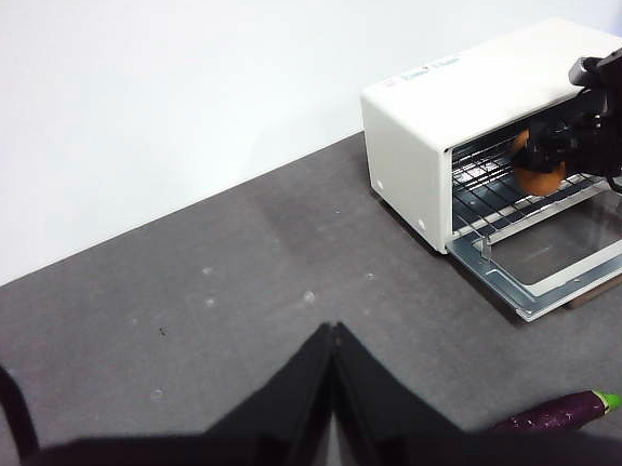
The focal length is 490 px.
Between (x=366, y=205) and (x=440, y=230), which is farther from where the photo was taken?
(x=366, y=205)

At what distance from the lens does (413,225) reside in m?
0.714

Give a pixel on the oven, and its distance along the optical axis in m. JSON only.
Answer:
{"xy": [432, 114], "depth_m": 0.605}

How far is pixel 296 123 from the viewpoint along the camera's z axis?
0.933 meters

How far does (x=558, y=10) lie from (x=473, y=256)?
732 mm

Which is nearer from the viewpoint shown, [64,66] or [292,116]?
[64,66]

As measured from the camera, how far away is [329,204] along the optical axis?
0.843 m

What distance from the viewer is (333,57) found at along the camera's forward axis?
88.8cm

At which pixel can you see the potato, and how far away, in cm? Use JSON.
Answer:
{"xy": [539, 176], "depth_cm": 62.6}

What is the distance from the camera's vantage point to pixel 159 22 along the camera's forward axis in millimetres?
732

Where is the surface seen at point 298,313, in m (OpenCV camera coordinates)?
(-0.018, 0.110, 0.675)

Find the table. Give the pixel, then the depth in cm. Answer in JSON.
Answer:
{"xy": [249, 293], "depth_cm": 72.3}

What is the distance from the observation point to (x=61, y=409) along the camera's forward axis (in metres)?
0.633

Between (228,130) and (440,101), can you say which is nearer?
(440,101)

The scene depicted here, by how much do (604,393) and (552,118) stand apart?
317 millimetres

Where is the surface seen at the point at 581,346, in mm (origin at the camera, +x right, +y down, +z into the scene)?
(309, 130, 551)

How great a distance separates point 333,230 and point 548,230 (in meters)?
0.320

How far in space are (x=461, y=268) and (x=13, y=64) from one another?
2.183 ft

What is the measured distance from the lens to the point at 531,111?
0.571m

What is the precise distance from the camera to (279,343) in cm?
64.3
